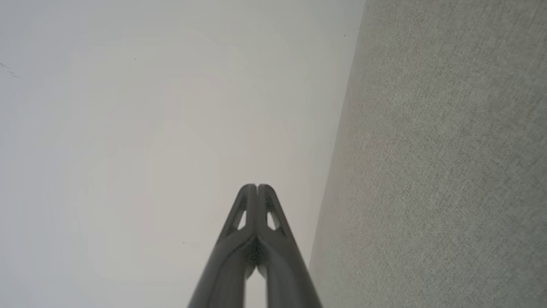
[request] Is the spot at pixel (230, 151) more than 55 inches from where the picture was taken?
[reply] no
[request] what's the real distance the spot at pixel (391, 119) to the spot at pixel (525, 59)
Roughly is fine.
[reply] approximately 4 inches
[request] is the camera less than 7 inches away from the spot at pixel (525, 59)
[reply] yes
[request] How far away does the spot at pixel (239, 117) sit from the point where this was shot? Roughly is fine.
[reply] approximately 24 inches
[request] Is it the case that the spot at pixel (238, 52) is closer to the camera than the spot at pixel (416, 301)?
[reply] no
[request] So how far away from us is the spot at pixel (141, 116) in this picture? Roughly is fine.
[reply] approximately 22 inches
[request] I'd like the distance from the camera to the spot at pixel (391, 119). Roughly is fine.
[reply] approximately 9 inches
